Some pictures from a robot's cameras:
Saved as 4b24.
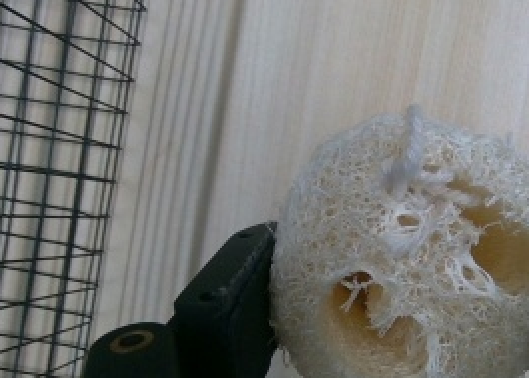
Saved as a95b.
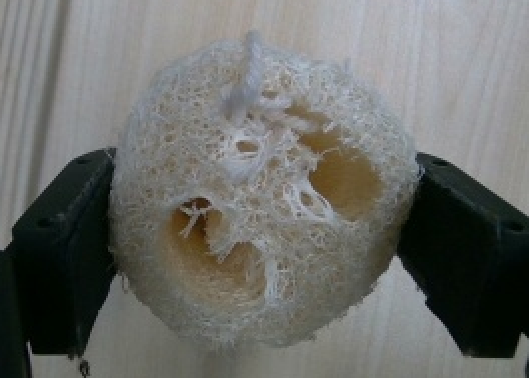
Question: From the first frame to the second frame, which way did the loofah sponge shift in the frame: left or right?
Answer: left

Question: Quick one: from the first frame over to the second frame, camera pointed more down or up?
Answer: down

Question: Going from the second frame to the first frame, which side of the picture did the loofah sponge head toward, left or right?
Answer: right

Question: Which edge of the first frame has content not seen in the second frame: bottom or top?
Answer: top

